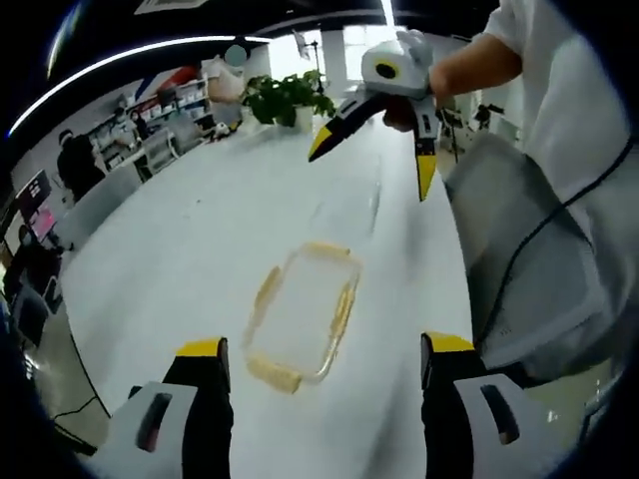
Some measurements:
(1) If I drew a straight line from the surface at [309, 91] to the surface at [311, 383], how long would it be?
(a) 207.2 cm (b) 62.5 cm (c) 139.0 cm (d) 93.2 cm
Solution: (d) 93.2 cm
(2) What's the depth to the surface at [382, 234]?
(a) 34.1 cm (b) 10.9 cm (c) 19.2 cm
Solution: (a) 34.1 cm
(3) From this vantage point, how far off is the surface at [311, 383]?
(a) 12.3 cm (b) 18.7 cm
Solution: (b) 18.7 cm
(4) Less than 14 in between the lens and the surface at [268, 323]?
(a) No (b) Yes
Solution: (b) Yes
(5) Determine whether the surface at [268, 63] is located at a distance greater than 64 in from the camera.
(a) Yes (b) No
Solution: (a) Yes
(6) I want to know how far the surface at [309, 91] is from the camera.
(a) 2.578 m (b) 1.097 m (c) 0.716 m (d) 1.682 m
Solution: (c) 0.716 m
